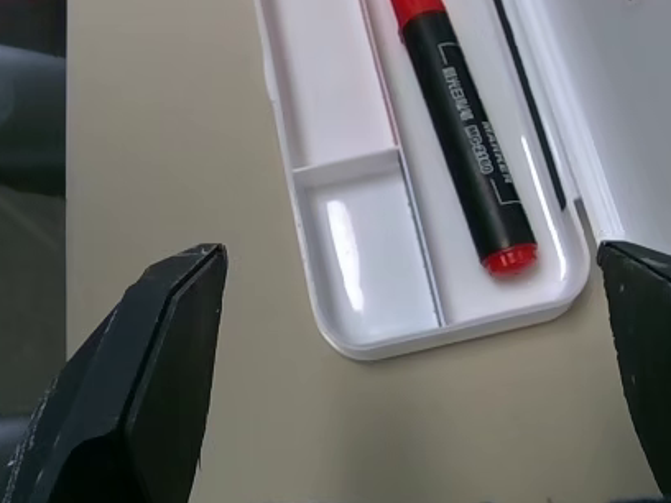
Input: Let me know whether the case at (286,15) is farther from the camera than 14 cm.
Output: Yep
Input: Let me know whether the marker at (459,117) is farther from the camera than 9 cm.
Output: Yep
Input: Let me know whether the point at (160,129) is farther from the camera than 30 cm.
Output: Nope
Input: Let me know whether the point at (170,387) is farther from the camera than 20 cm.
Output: Nope
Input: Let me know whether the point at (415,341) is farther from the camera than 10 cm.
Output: Yep
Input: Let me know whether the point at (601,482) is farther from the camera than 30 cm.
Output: Nope
